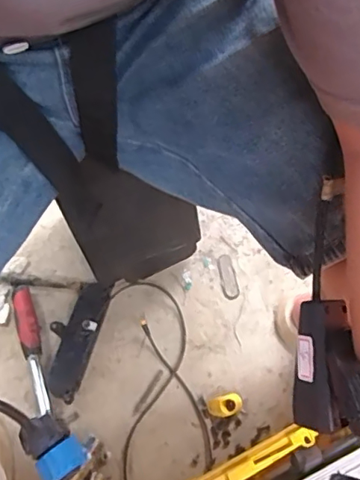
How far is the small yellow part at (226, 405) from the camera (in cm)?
67.5
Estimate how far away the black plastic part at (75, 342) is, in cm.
70.2
